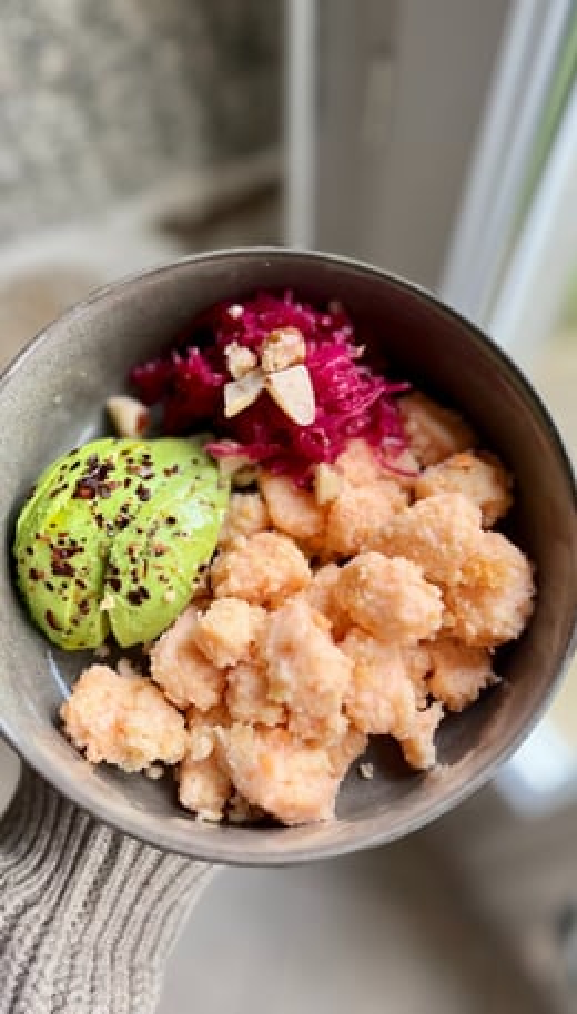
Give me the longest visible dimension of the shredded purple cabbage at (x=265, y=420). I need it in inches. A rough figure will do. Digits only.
3
